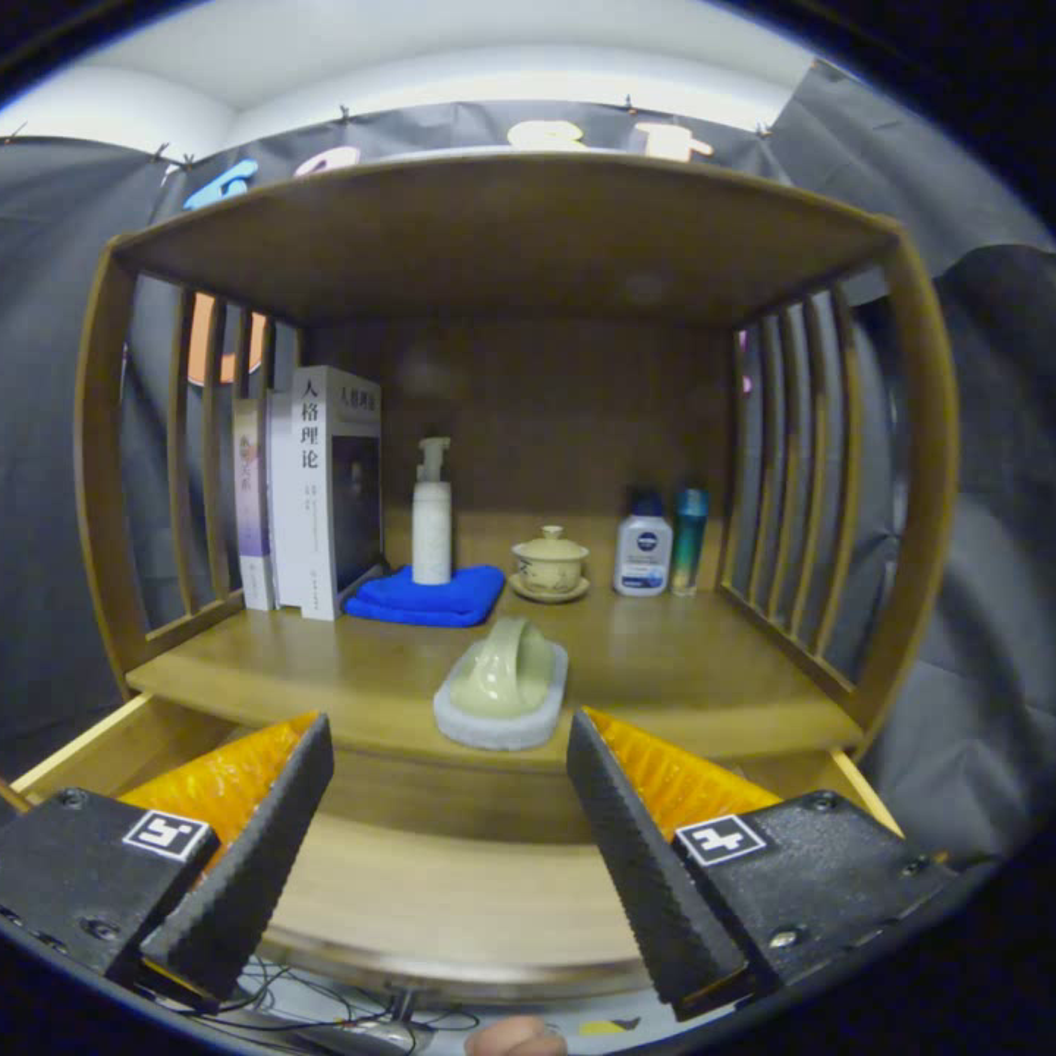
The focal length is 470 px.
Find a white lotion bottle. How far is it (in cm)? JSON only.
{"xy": [433, 489], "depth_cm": 52.2}
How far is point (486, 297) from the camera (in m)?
0.431
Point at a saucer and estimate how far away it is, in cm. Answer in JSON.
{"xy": [550, 599], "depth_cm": 48.7}
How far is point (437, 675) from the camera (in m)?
0.338
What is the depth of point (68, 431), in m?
0.824
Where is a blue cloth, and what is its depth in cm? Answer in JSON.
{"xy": [453, 603], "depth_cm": 44.2}
